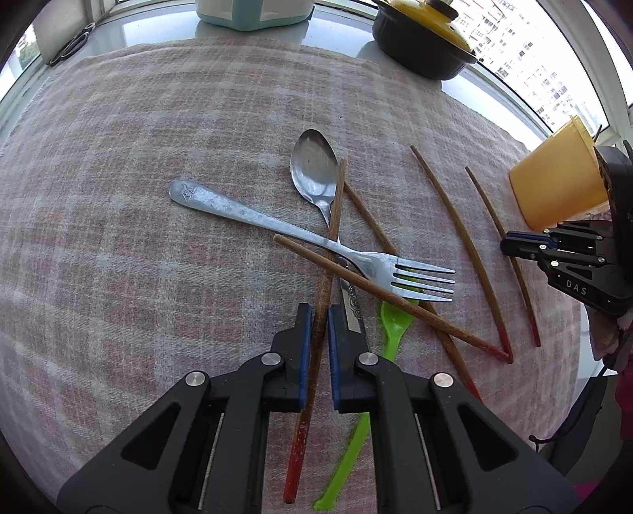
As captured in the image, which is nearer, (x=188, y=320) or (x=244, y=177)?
(x=188, y=320)

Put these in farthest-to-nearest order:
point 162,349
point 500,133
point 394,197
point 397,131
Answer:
point 500,133, point 397,131, point 394,197, point 162,349

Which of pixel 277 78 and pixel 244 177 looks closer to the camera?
pixel 244 177

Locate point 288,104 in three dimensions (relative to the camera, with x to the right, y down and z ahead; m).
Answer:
(-0.023, -0.115, 0.169)

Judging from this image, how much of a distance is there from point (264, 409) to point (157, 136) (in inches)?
6.99

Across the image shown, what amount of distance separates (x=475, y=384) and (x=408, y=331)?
9.0 cm

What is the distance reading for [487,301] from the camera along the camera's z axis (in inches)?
6.63

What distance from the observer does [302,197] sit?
0.148 meters

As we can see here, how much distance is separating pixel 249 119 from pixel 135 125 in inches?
3.70

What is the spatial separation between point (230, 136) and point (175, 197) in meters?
0.057

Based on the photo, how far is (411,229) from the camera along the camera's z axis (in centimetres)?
16.4

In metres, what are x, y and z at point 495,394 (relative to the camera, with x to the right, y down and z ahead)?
(0.161, 0.131, 0.146)

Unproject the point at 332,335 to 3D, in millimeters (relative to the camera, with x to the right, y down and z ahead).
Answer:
(6, 34, 94)

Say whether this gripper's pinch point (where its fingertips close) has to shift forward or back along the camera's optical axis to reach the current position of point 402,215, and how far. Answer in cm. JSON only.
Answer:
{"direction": "forward", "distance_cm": 3.5}

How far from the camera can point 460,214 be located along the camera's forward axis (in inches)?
7.30

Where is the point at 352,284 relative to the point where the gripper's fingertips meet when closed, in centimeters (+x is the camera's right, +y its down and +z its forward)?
(2.0, -1.6, 0.4)

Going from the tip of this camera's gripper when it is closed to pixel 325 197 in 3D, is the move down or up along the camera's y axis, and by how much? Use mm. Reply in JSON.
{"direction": "up", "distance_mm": 68}

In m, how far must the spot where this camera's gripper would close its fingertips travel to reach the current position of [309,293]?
0.012

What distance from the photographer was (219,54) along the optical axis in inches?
6.75

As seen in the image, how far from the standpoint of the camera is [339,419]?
0.115m

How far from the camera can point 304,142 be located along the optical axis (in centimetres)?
15.3

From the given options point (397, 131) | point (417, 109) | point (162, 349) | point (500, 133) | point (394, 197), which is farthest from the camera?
point (500, 133)

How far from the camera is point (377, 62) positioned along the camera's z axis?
23.7 cm

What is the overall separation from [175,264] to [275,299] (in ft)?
0.192

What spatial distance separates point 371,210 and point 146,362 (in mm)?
166

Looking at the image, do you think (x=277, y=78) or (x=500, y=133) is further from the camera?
(x=500, y=133)

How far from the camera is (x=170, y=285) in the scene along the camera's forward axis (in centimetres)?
11.3
